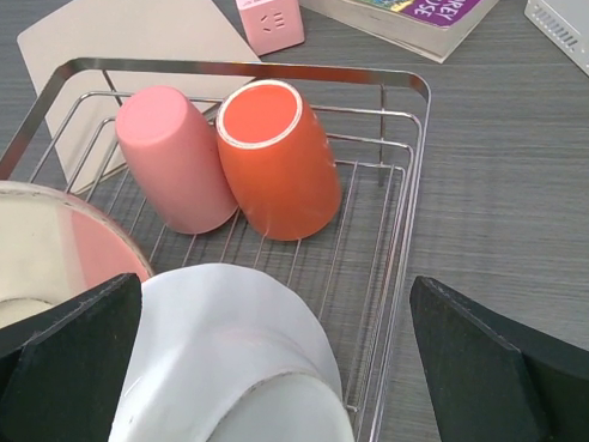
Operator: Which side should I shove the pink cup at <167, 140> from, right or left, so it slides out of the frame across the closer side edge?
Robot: Right.
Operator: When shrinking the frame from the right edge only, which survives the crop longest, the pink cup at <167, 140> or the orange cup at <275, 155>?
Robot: The pink cup.
